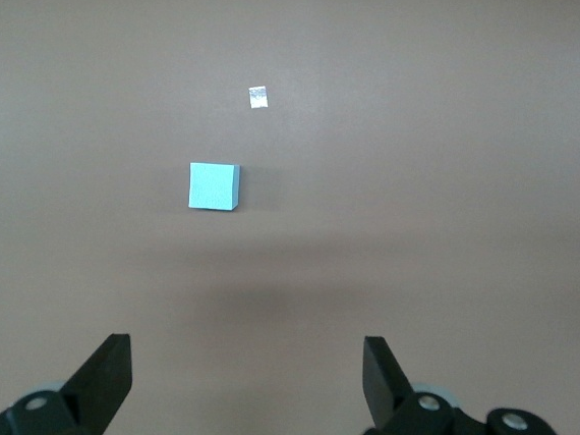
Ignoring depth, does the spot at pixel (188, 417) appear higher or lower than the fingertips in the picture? Lower.
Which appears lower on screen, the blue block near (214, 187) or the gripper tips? The gripper tips.
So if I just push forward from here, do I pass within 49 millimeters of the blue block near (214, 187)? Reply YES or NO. NO.
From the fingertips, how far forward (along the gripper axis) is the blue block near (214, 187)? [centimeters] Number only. 37.2
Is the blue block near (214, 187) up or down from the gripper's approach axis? up
